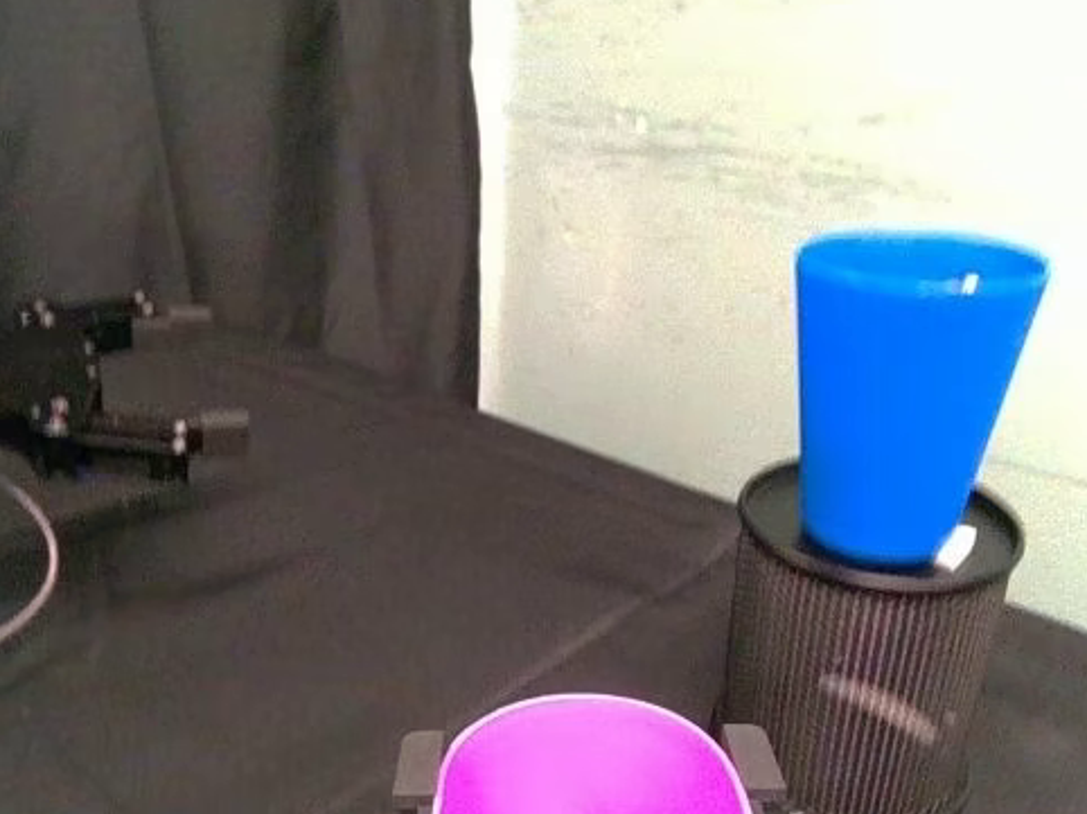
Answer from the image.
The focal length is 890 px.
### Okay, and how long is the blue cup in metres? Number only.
0.097

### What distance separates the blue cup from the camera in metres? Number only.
0.211

